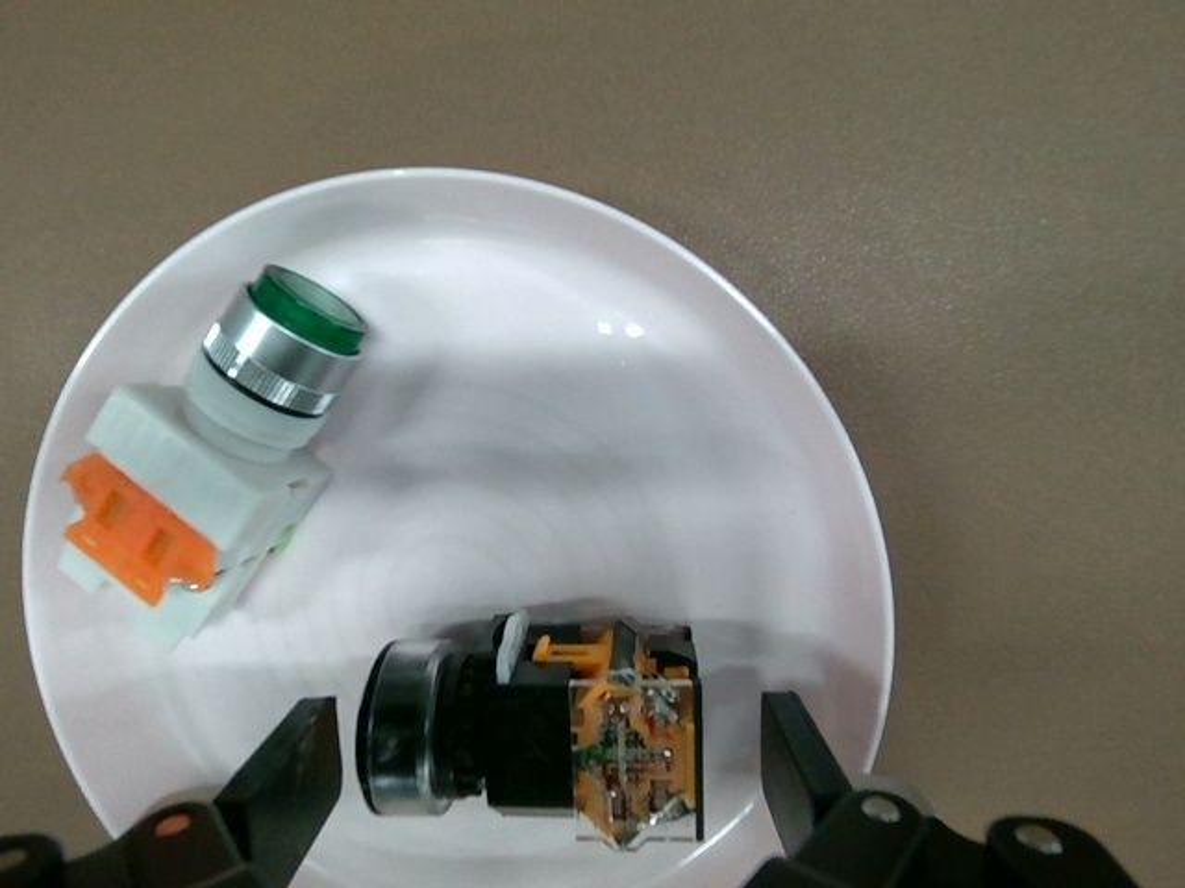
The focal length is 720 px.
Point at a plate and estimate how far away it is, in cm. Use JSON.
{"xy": [574, 430], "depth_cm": 15.6}
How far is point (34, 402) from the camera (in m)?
0.173
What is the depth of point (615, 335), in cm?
15.0
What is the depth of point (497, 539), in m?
0.162
